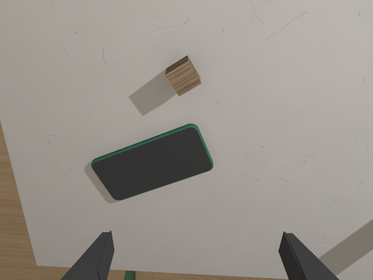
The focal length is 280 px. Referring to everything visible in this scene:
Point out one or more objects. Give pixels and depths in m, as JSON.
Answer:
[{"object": "block", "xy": [183, 76], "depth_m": 0.278}, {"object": "phone", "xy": [154, 163], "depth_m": 0.350}]

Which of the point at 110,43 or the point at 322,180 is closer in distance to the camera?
the point at 110,43

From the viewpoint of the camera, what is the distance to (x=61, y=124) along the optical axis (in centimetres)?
33.2

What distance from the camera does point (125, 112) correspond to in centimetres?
32.5

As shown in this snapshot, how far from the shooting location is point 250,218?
16.14 inches

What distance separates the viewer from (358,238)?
17.04 inches

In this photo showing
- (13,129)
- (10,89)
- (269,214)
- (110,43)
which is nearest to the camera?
(110,43)

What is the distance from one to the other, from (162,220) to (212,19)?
0.282m

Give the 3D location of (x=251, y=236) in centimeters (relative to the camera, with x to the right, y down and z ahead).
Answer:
(10.1, 14.9, 42.7)

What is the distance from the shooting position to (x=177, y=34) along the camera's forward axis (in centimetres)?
28.3

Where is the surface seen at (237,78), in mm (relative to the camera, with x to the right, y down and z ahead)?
(57, -68, 307)

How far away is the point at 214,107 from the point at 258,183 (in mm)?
129

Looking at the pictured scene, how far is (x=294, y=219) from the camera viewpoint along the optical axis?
16.20 inches

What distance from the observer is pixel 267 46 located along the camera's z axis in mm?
290

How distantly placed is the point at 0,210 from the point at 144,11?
170.1 cm

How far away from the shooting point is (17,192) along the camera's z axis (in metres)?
1.484

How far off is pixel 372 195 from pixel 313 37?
0.816ft

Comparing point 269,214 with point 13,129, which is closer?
point 13,129
